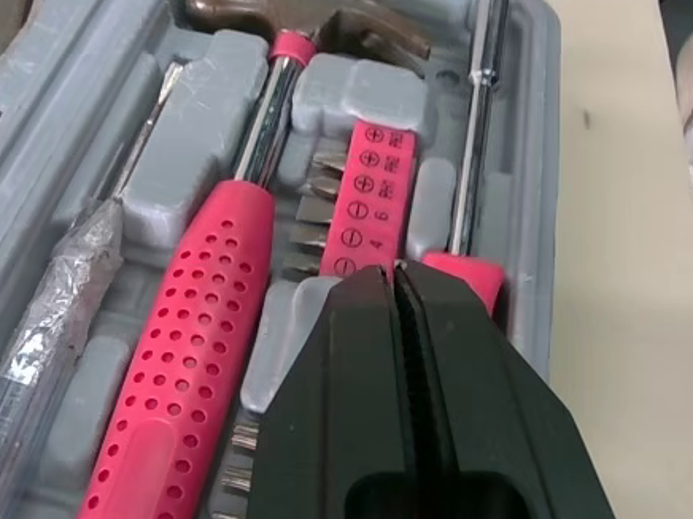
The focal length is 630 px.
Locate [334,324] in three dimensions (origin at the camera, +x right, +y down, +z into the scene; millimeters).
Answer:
(-1, 8, 74)

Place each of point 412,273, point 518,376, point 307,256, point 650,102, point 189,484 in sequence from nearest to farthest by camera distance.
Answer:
point 518,376, point 412,273, point 189,484, point 307,256, point 650,102

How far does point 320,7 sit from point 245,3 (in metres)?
0.02

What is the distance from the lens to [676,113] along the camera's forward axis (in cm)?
19.4

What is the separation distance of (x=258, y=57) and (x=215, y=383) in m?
0.09

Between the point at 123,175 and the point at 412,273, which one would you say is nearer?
the point at 412,273

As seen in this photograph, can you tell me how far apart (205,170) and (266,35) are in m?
0.06

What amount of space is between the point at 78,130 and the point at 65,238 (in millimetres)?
28

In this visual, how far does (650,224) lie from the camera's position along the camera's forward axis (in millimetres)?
172

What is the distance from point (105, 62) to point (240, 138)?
42 mm

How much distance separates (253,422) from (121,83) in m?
0.10

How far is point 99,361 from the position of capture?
0.433 feet

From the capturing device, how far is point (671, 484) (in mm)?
139

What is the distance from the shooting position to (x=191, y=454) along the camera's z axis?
12.0cm

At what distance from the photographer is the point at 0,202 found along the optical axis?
0.459 ft

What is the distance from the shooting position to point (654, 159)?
0.18 m

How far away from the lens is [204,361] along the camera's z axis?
0.417ft

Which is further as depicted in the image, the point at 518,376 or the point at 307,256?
the point at 307,256

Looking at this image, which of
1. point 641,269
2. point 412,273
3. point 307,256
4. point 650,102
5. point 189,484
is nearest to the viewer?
point 412,273

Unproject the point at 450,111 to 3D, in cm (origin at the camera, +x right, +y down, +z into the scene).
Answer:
(2.9, -4.1, 17.1)

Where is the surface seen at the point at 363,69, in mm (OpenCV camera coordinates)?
(4, -52, 168)

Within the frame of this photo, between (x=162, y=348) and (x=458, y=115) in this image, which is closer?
(x=162, y=348)

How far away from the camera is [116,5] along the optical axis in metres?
0.17
